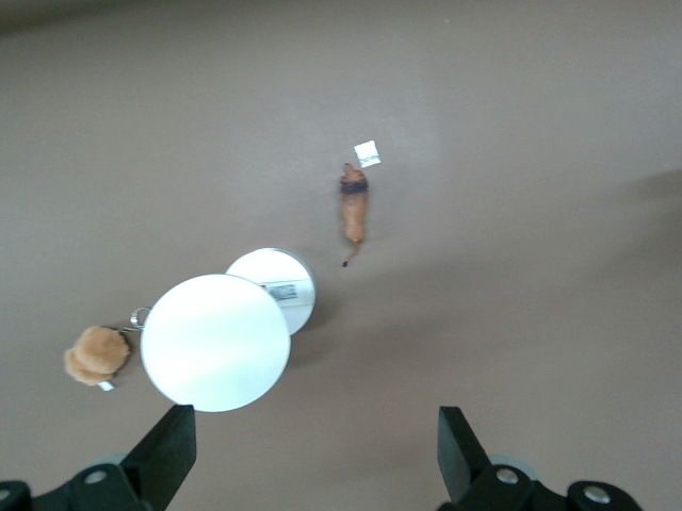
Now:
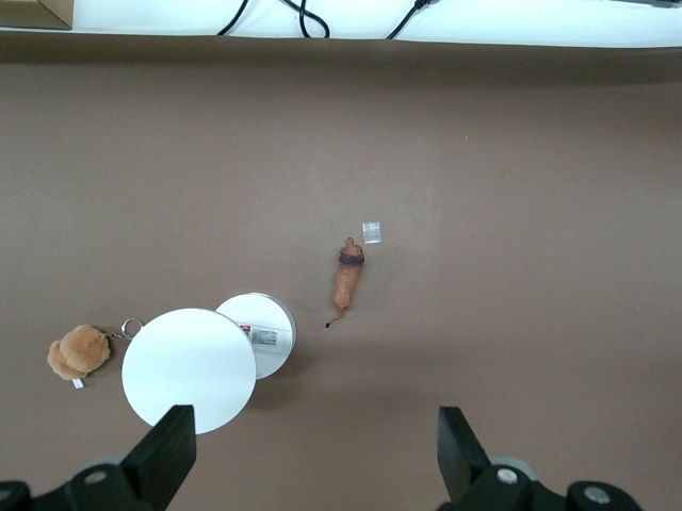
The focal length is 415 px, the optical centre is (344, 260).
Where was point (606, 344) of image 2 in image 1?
[639, 213]
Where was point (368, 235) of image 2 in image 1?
[364, 158]
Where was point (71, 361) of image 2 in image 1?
[92, 365]
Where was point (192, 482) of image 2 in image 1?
[249, 451]
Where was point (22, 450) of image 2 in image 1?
[73, 462]
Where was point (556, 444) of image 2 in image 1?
[604, 326]
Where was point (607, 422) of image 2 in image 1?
[652, 291]
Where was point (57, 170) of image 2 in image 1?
[7, 170]
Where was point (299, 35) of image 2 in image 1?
out of view
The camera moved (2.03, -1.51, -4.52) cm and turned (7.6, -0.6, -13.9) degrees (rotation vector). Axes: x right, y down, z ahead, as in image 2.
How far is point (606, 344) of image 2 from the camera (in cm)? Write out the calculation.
Match in image 1: (639, 213)
Lens distortion: small
Without the rotation = (639, 213) rotated by (-7.6, 0.6, 13.9) degrees = (643, 341)
Parallax in x = 643 − 606 = 37 px
Pixels from centre = 643 − 344 = 299 px
Depth = (focal length × move right − pixels from centre × move ahead) ÷ parallax = (415 × 2.03 − 299 × (-4.52)) ÷ 37 = (842.45 − (-1351.48)) ÷ 37 = 2193.93 ÷ 37 = 59.3 cm
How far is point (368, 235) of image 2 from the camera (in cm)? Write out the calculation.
Match in image 1: (364, 158)
Lens distortion: small
Without the rotation = (364, 158) rotated by (-7.6, 0.6, 13.9) degrees = (385, 222)
Parallax in x = 385 − 368 = 17 px
Pixels from centre = 385 − 344 = 41 px
Depth = (focal length × move right − pixels from centre × move ahead) ÷ parallax = (415 × 2.03 − 41 × (-4.52)) ÷ 17 = (842.45 − (-185.32)) ÷ 17 = 1027.77 ÷ 17 = 60.5 cm
